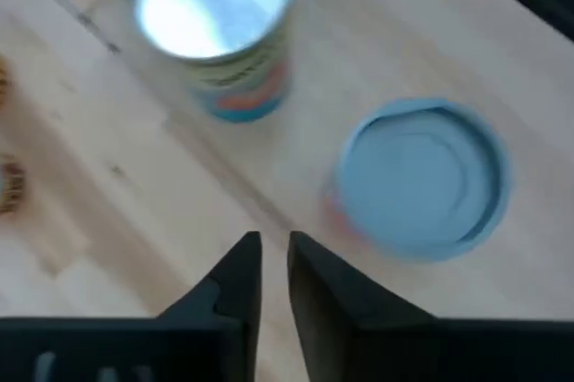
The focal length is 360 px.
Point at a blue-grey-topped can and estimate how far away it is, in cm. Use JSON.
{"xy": [425, 173], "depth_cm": 14.5}
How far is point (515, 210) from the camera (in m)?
0.208
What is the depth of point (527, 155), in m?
0.211
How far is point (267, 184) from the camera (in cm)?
23.5
